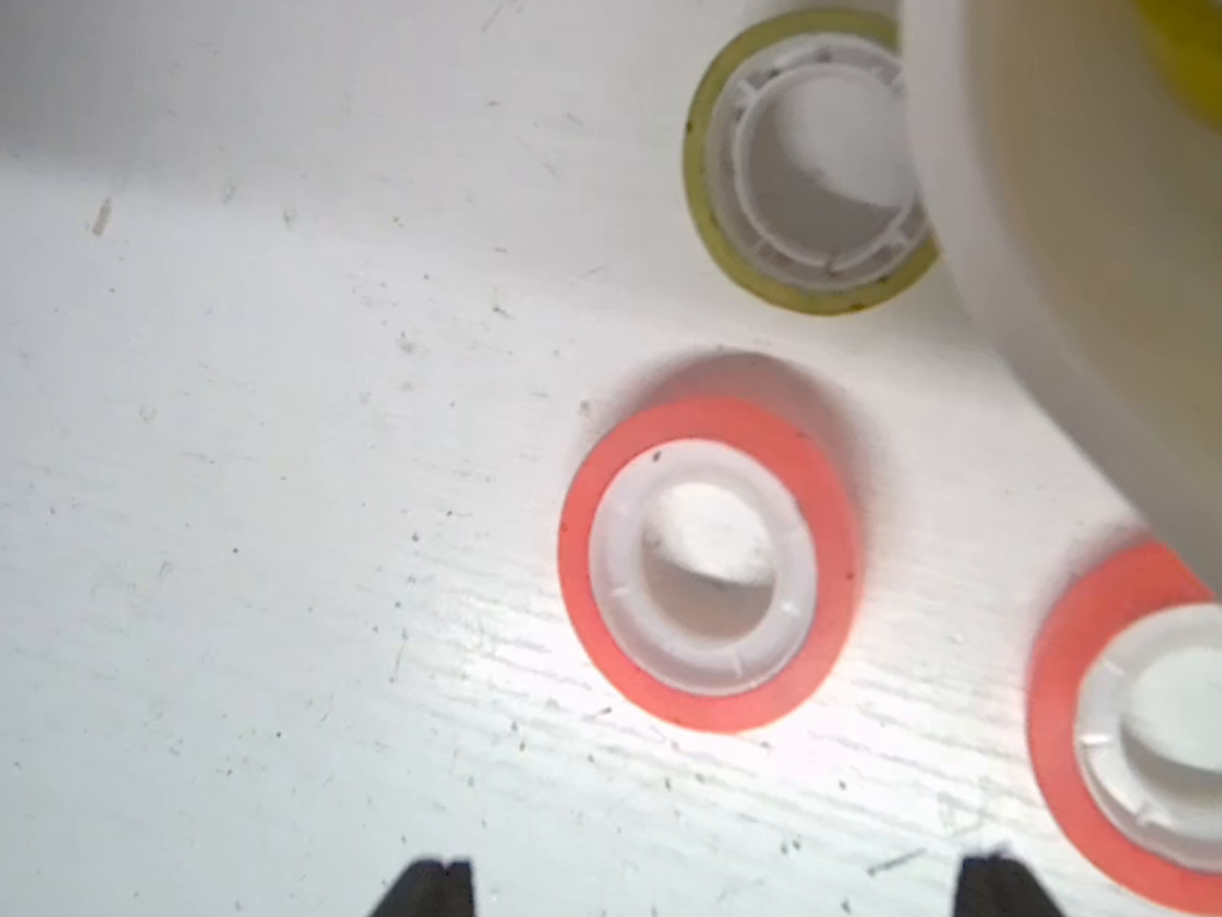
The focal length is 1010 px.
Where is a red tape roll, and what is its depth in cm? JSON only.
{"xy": [685, 422], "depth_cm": 17.1}
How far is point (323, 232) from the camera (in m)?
0.189
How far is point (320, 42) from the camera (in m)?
0.184
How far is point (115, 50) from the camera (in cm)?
19.5
